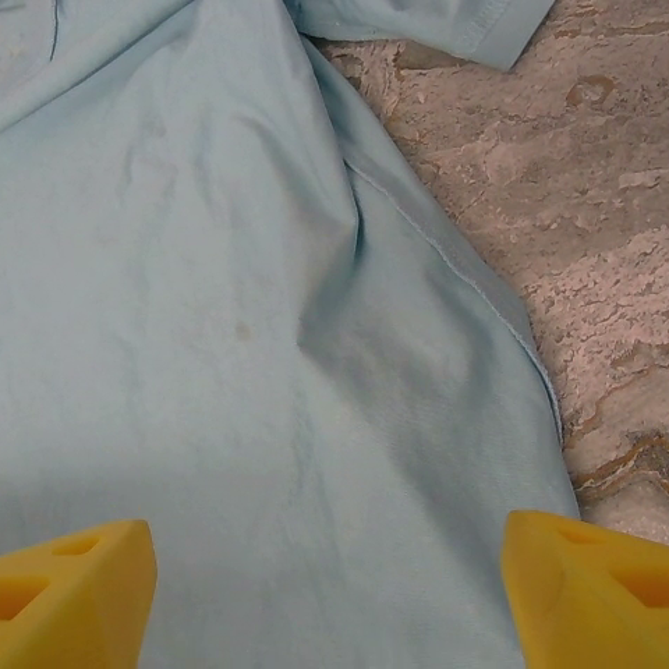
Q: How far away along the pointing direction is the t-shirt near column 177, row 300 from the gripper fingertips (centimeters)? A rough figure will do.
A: 18 centimeters.
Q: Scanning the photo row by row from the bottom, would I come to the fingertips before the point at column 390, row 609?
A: No.
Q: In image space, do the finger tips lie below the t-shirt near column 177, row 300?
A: Yes.
